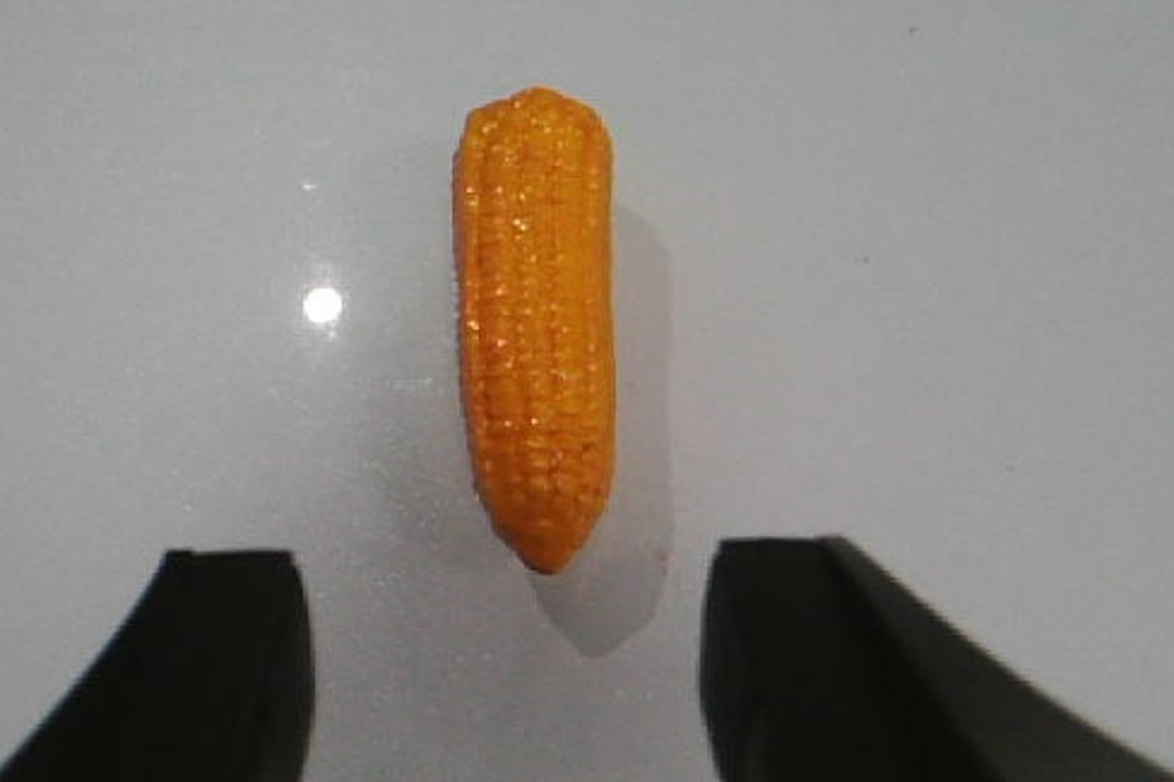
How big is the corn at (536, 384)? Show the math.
True size ≈ 13.5 cm
Edges: (530, 90), (540, 571)
Size in the image = √((540 - 530)² + (571 - 90)²) = 481 px
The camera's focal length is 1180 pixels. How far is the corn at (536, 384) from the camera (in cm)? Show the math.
Distance = focal length × true size / size in the image = 1180 × 13.5 / 481 = 33.1 cm
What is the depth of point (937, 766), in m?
0.08
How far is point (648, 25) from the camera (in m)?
0.39
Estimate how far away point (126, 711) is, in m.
0.09
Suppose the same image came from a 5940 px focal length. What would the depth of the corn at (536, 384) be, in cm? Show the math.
Distance = focal length × true size / size in the image = 5940 × 13.5 / 481 = 166.7 cm
